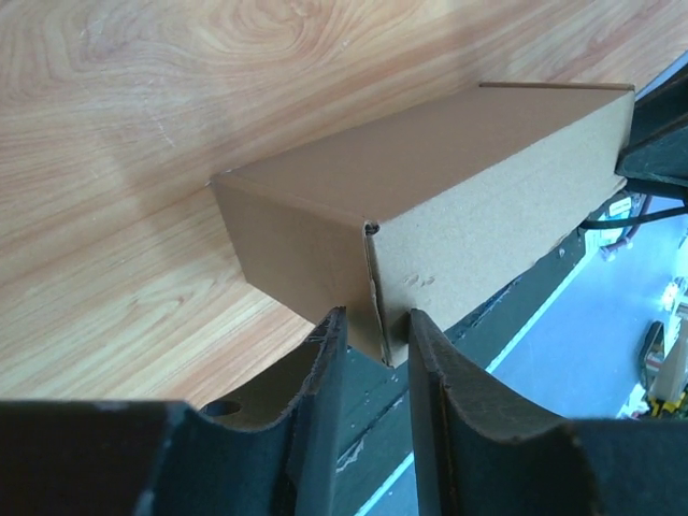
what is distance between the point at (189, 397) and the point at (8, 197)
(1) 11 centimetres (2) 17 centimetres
(1)
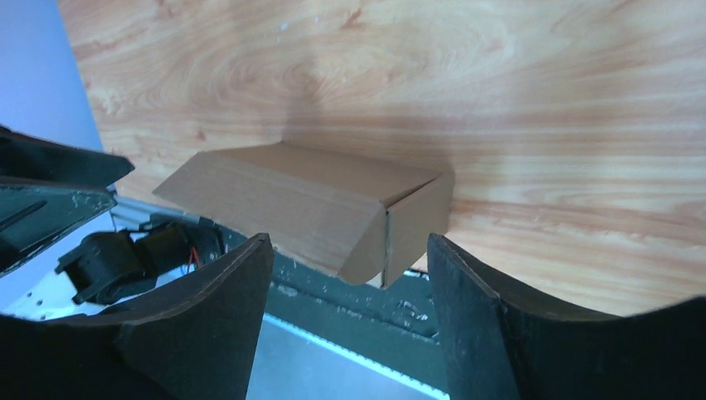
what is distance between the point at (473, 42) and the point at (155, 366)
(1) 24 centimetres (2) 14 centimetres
(1)
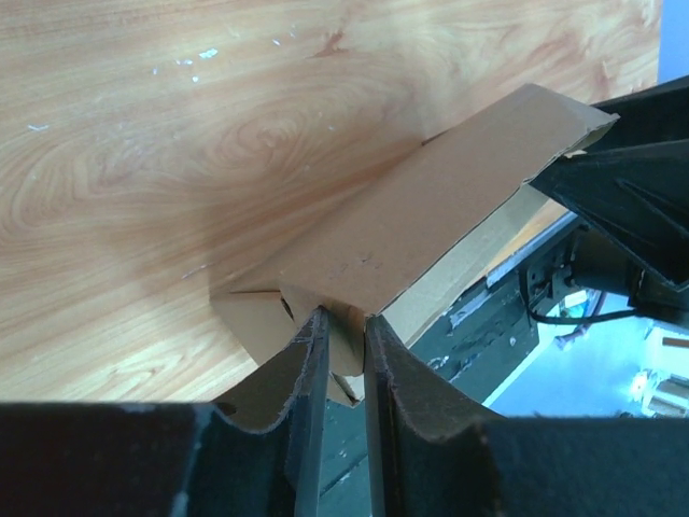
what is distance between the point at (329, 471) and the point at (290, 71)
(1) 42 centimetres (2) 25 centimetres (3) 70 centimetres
(2)
